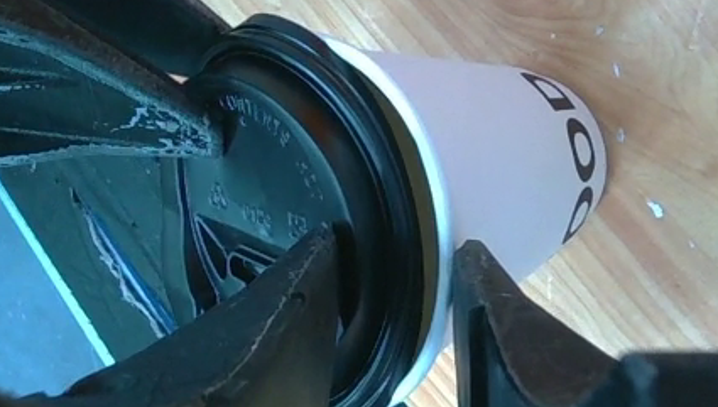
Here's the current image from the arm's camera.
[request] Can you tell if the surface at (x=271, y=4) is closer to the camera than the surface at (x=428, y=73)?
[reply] No
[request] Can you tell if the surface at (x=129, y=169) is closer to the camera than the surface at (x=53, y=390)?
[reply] Yes
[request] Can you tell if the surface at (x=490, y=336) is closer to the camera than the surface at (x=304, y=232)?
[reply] Yes
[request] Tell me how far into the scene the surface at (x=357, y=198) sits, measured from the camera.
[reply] Around 5.6 inches
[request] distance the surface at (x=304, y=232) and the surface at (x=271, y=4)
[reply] Around 7.2 inches
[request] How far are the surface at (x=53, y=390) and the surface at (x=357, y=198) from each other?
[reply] Around 15.8 inches
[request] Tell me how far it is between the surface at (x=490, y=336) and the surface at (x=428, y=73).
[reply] Around 3.6 inches
